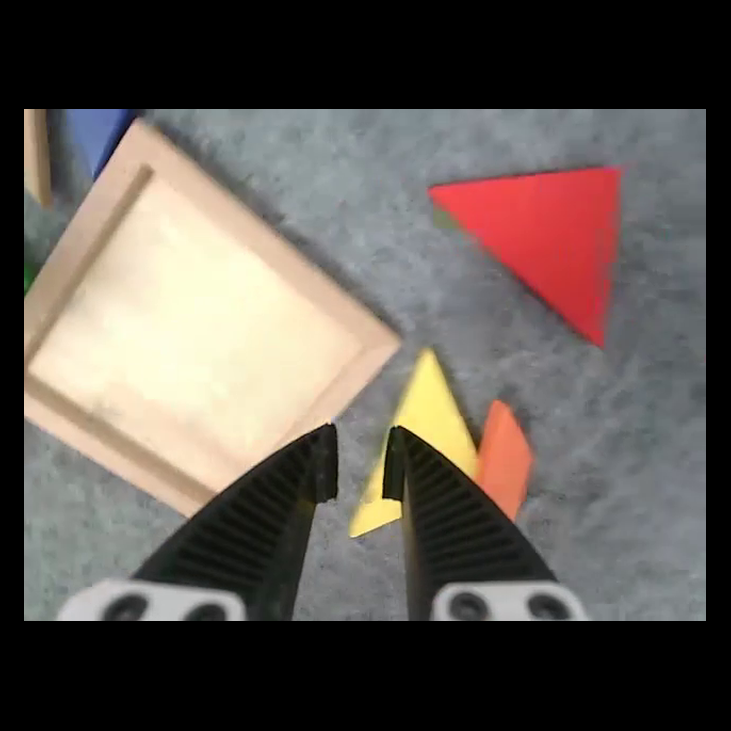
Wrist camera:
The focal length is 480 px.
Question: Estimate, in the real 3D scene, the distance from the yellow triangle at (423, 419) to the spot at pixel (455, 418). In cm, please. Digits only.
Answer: 1.4

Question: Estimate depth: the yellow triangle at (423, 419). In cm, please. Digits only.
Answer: 20.7

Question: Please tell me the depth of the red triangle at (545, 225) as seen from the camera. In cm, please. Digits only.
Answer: 18.5

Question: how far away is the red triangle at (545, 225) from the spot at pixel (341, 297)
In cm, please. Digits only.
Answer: 8.3

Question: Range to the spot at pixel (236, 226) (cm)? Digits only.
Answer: 17.6

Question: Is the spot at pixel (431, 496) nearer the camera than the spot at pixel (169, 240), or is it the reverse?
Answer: spot at pixel (431, 496)

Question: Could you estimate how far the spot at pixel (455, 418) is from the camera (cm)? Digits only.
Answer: 20.8

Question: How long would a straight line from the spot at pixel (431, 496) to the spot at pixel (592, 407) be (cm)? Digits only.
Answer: 14.0

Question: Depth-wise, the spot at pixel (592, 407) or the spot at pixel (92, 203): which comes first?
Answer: spot at pixel (92, 203)

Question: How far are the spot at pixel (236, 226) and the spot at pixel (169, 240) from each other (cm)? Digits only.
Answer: 3.0

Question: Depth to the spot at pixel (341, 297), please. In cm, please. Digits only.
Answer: 18.6

